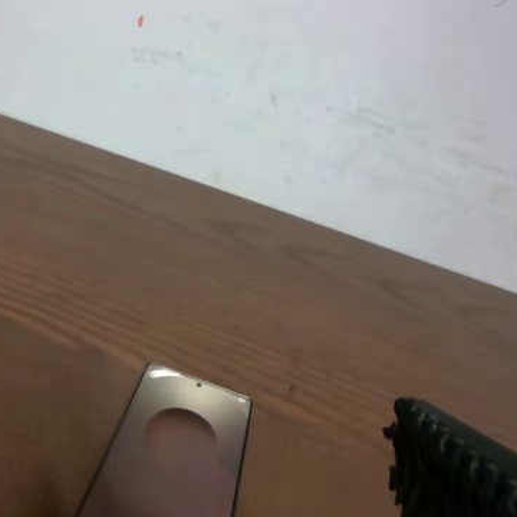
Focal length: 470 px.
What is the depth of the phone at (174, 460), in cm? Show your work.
Real size ≈ 7.5 cm
Endpoints: (114, 438), (237, 483)
Size in pixels = √((237 - 114)² + (483 - 438)²) = 131 px
Distance = focal length × real size / size in pixels = 470 × 7.5 / 131 = 26.9 cm
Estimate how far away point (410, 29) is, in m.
0.488
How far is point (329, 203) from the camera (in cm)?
60.0
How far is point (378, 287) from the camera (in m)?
0.502
